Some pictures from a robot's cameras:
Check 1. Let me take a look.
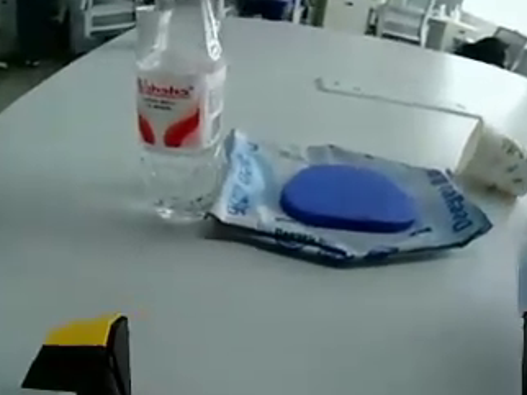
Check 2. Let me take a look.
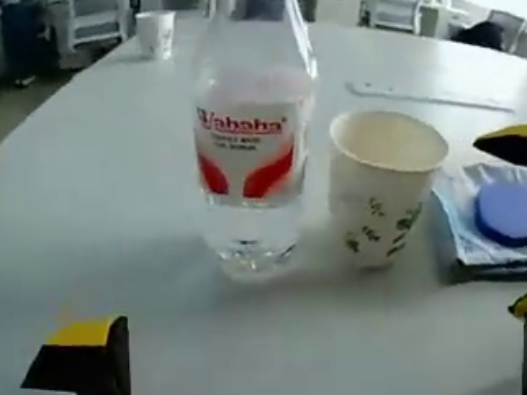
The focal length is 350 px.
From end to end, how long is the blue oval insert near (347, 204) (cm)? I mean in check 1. around 11.2 cm
